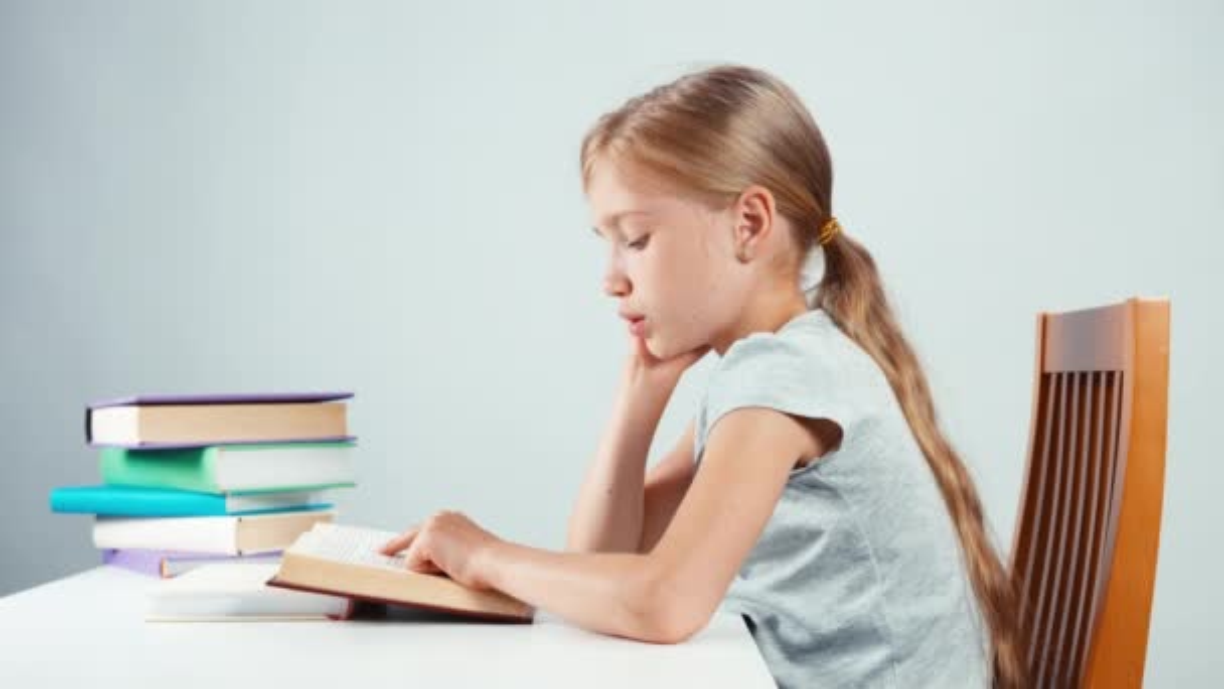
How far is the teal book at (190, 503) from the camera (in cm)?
193.3
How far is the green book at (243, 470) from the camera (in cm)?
195.2
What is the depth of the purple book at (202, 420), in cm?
193.1
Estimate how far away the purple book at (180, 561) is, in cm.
192.1
